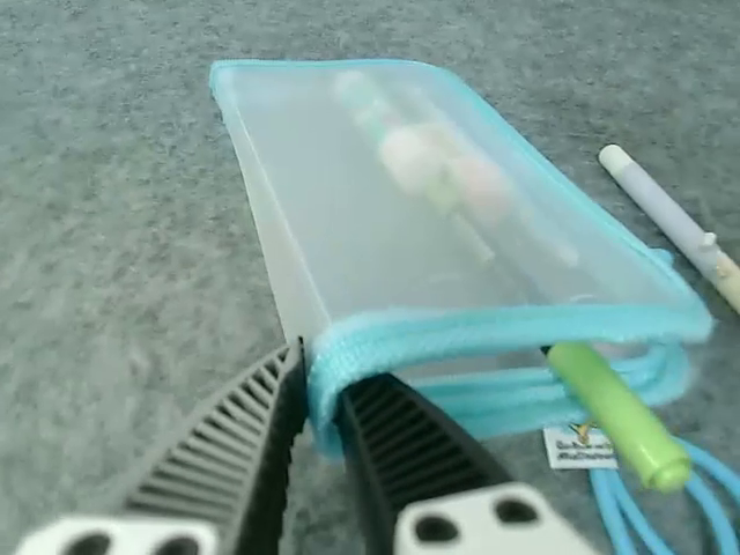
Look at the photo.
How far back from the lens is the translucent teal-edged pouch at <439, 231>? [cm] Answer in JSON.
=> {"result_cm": 20.3}
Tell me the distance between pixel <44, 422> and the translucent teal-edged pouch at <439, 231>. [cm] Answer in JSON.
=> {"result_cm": 16.0}
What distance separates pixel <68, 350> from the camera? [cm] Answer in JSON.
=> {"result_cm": 20.3}
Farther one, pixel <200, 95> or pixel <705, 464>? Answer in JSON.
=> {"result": "pixel <200, 95>"}
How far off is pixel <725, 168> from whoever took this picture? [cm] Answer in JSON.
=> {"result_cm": 27.1}
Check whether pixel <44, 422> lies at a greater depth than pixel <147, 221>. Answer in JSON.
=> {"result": false}
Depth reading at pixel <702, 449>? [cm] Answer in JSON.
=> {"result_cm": 18.7}
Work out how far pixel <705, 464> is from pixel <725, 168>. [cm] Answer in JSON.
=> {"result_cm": 16.6}
